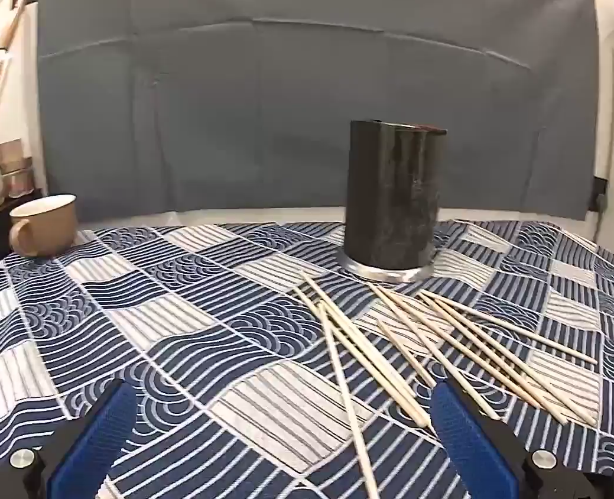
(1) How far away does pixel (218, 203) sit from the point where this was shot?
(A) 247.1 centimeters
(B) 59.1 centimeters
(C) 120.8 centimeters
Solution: B
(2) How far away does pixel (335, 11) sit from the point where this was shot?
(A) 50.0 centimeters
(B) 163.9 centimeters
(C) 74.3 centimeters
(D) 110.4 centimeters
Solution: A
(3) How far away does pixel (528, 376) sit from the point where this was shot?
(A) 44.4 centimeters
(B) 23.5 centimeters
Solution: B
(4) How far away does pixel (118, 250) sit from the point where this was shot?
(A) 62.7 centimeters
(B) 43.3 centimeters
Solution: B
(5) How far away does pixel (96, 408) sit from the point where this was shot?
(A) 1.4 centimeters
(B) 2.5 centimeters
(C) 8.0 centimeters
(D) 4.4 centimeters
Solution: C
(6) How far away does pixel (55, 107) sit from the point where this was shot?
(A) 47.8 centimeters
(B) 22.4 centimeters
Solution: A
